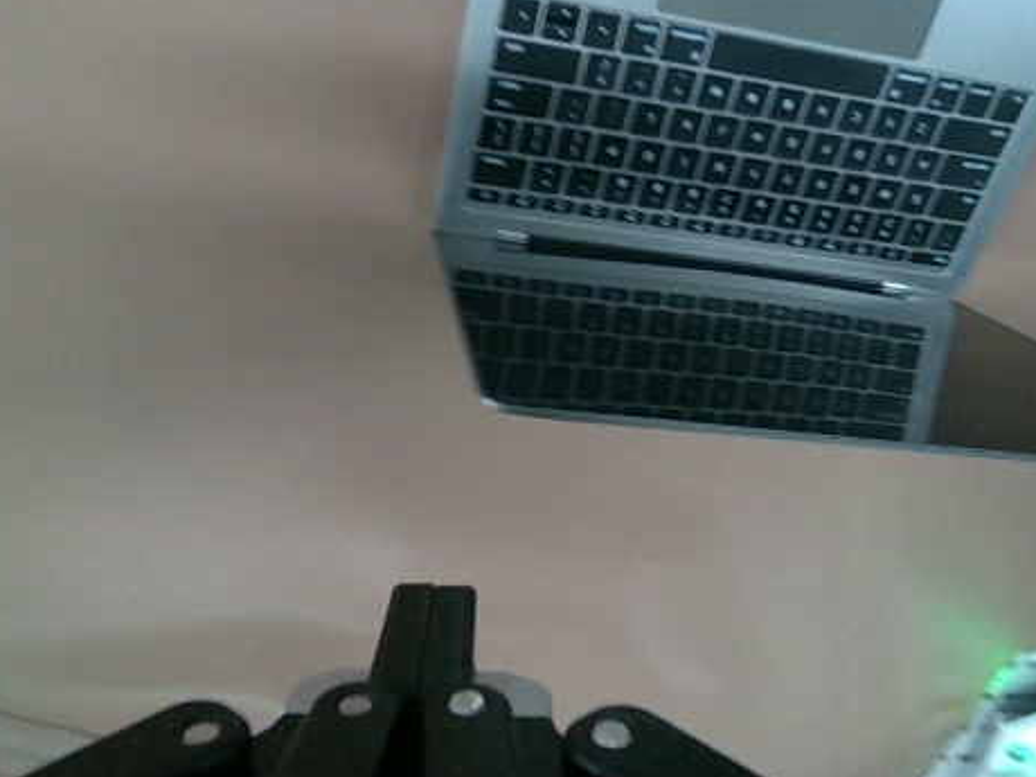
In the robot's view, is the black keyboard at pixel x=627, y=118 narrower than 7 cm? Answer yes or no. no
How must the black keyboard at pixel x=627, y=118 translate in the camera frame (left/right, up/down, forward/back) to arrive where the laptop at pixel x=773, y=43 is? Use cm. Roughly is fine. right 7 / up 3 / back 1
